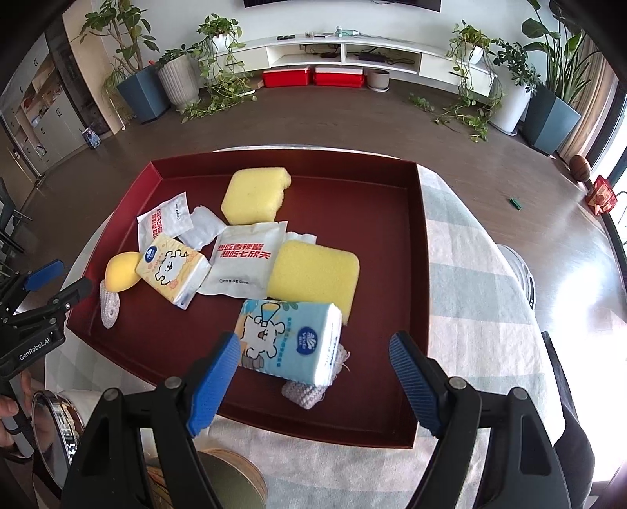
<question>The checked tablecloth located at (470, 313) vs the blue tissue pack located at (290, 340), which is nearer the lens? Reply in plain English.</question>
<answer>Looks like the blue tissue pack.</answer>
<question>The yellow tissue pack located at (172, 274) vs the surface at (404, 172), which is nearer the lens? Reply in plain English.</question>
<answer>Looks like the yellow tissue pack located at (172, 274).</answer>
<question>The surface at (275, 340) vs the surface at (392, 307), which is nearer the lens? Reply in plain English.</question>
<answer>Looks like the surface at (275, 340).</answer>
<question>The surface at (302, 459) vs the surface at (146, 247), which is nearer the lens? Reply in plain English.</question>
<answer>Looks like the surface at (302, 459).</answer>
